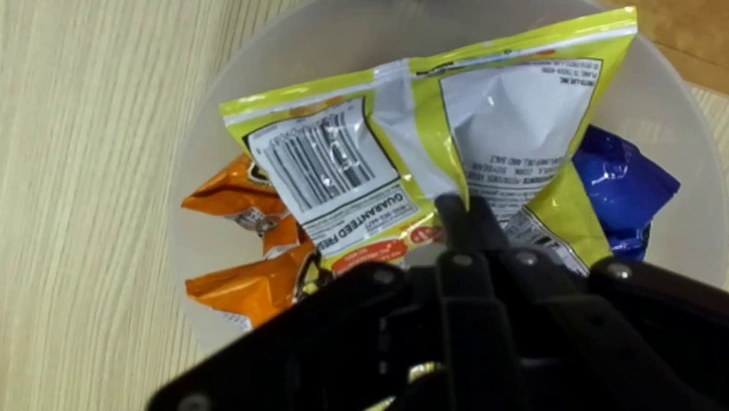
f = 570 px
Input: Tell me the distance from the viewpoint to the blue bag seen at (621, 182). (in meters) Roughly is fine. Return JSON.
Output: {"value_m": 0.20}
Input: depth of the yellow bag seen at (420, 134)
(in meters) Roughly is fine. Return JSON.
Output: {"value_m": 0.16}
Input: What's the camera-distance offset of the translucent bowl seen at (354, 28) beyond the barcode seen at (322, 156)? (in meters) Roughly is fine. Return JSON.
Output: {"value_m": 0.08}
